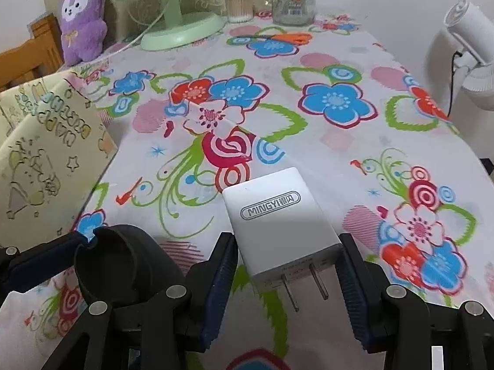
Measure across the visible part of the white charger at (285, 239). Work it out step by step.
True span ≈ 3.8 cm
Endpoints: (241, 255), (330, 224)
Span in pixels = √((330 − 241)² + (255 − 224)²) = 94 px
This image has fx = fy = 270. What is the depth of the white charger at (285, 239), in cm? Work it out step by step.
Distance = focal length × true span ÷ span in pixels = 270 × 3.8 ÷ 94 = 10.9 cm
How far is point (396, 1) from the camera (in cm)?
53.5
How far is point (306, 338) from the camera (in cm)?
12.7
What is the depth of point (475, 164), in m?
0.21
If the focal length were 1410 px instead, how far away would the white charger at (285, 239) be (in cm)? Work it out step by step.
Distance = focal length × true span ÷ span in pixels = 1410 × 3.8 ÷ 94 = 57.0 cm
